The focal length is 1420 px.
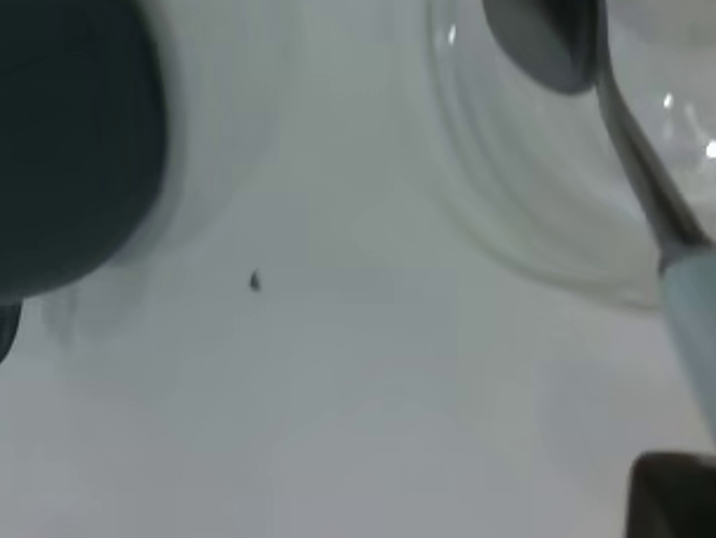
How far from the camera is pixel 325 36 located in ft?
0.922

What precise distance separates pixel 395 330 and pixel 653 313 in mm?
62

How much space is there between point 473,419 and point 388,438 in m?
0.026

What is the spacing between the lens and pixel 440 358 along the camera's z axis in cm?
27.8

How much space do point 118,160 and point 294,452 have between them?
76mm

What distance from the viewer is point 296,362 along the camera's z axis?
0.313 meters

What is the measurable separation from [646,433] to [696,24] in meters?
0.069

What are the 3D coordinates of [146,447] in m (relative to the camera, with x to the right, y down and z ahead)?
(-0.055, 0.046, 0.370)

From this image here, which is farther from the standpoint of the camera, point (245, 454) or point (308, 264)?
point (245, 454)

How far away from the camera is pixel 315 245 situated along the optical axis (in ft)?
0.979

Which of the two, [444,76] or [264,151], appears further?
[264,151]

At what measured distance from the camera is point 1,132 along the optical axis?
295 millimetres

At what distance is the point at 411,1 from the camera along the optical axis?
26.1 cm

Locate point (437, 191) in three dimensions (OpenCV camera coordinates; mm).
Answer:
(15, -14, 268)

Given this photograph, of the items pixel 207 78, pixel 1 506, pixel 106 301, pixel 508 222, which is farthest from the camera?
pixel 1 506

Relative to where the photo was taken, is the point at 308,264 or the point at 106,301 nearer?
the point at 308,264

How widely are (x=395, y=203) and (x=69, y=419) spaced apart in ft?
0.524

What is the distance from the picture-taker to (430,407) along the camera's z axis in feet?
0.932

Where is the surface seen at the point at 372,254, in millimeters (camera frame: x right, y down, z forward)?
(3, -3, 286)

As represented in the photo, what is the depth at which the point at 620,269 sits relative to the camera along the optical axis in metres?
0.241

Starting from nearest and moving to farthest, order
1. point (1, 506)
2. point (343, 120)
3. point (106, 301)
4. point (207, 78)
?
point (343, 120), point (207, 78), point (106, 301), point (1, 506)

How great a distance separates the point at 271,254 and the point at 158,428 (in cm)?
7.5

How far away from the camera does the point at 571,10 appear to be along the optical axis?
196mm
